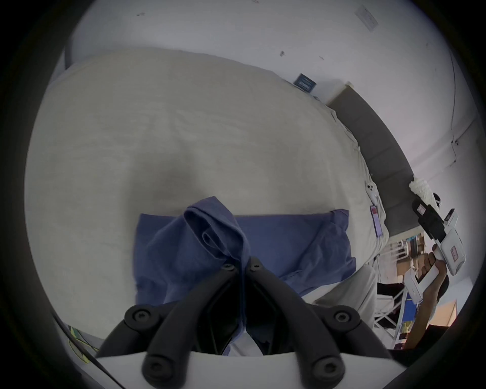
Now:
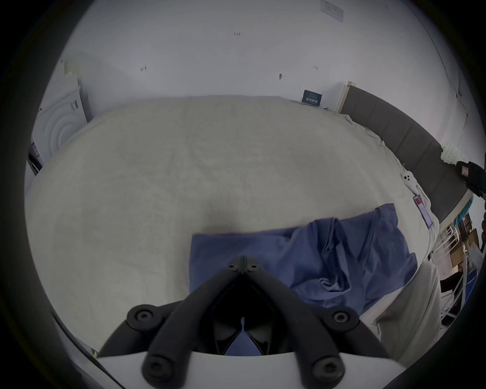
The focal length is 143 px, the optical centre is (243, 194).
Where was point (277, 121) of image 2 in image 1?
[262, 101]
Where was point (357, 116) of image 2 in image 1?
[344, 115]
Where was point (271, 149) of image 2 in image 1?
[249, 131]
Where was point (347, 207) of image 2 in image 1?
[305, 203]
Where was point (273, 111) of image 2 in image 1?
[262, 88]
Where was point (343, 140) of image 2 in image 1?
[321, 136]
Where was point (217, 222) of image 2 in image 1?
[186, 201]
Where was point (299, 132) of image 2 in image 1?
[281, 117]
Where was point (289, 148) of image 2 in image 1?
[267, 133]
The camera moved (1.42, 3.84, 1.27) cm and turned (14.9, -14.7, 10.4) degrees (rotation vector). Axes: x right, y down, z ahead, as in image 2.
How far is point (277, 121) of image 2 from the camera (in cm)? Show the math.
Match in image 1: (262, 101)
Lens distortion: too large to triangulate
Depth by eye ≈ 49.0 cm
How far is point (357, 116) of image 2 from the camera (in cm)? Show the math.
Match in image 1: (344, 115)
Lens distortion: too large to triangulate
Depth by eye ≈ 73.7 cm
